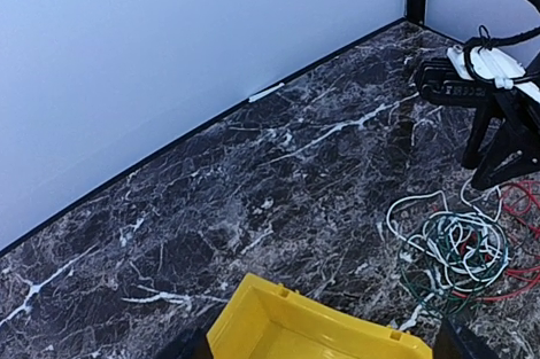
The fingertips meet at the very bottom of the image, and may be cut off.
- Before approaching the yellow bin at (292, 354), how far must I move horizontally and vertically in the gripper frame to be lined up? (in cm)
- Left by 2.3 cm, down by 21.1 cm
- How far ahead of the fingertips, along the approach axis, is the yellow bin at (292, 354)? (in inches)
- 5.7 in
